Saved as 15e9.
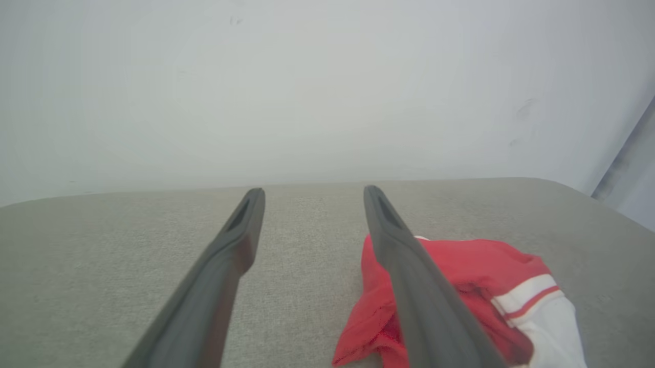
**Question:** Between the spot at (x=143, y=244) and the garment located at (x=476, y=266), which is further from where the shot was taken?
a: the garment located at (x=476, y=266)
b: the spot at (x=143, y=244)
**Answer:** b

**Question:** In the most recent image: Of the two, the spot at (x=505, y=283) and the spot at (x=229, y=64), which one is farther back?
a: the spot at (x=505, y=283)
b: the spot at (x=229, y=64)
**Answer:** b

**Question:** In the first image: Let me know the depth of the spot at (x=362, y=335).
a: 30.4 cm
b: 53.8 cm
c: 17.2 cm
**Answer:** c

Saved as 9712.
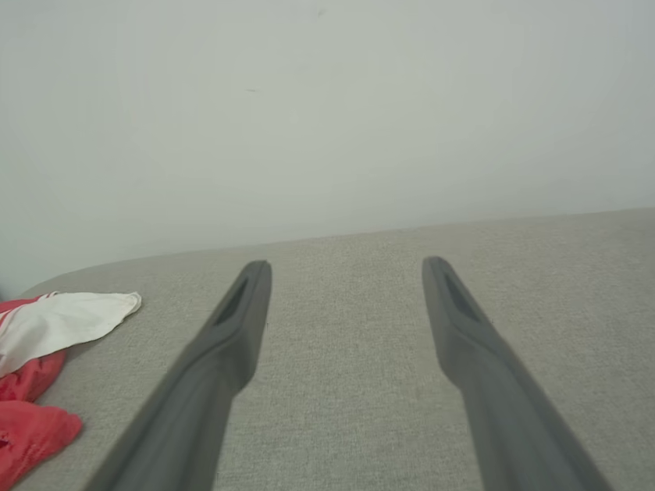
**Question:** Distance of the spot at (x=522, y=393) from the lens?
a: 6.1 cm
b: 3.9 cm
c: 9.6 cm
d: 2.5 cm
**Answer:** a

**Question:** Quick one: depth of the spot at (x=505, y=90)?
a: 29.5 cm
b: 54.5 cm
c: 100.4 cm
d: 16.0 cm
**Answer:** b

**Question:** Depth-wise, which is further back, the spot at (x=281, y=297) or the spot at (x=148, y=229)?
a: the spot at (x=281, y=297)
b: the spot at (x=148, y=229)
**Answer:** b

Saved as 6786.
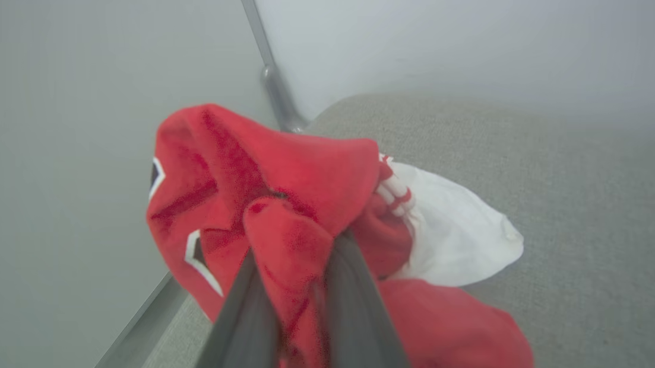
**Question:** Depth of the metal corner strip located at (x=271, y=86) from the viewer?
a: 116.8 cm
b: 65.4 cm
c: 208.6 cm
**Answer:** b

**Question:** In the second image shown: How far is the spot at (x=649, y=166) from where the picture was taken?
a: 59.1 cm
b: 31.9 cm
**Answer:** a

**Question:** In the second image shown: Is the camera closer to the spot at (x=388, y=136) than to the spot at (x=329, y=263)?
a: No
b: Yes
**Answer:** a

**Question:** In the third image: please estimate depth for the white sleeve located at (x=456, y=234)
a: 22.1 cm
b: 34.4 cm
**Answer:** a

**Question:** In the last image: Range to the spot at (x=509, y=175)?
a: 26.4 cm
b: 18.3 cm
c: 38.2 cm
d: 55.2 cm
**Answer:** a

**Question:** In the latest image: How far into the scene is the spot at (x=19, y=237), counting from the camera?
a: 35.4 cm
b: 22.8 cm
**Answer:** a

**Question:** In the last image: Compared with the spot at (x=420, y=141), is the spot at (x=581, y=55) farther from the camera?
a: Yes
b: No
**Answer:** a

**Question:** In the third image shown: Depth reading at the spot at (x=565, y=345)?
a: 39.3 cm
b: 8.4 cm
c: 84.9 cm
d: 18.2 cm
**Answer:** d

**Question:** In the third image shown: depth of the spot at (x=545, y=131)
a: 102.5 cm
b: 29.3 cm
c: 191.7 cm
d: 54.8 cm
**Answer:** b

